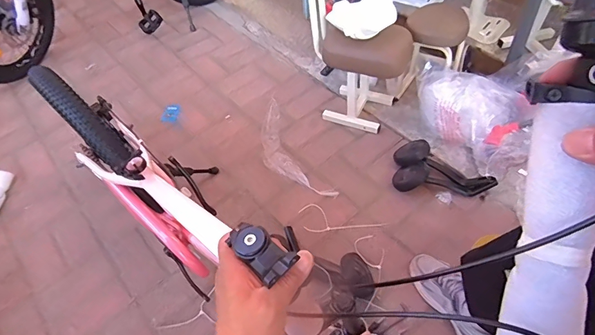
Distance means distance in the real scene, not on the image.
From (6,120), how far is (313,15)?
1.178 meters

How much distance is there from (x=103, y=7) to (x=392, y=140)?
152.6 cm

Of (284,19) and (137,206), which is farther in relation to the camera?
(284,19)

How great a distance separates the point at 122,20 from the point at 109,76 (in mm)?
438

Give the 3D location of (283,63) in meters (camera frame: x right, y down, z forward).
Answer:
(-0.057, -0.408, 1.541)

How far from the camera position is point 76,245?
110.2cm

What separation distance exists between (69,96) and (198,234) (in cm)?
44.5

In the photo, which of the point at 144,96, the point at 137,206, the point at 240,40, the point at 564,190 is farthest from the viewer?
the point at 240,40

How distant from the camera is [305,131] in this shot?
131.2cm

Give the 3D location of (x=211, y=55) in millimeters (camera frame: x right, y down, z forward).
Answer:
(-351, -459, 1602)

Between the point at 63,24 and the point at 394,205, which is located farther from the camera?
the point at 63,24

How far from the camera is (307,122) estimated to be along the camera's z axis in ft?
4.372

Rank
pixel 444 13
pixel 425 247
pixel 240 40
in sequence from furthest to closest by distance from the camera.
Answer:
pixel 240 40 > pixel 444 13 > pixel 425 247

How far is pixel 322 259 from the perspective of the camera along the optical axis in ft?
3.249

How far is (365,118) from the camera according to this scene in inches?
52.33

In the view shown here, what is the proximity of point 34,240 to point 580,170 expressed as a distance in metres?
1.290

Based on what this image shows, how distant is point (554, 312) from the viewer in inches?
12.17

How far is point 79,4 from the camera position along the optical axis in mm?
1876

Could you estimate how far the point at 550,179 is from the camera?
0.934ft

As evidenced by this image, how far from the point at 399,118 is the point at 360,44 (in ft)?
1.139

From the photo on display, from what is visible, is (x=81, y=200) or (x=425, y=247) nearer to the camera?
(x=425, y=247)

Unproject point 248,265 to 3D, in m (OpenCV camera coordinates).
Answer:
(-0.047, 0.094, 0.375)

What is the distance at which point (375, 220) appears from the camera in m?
1.076
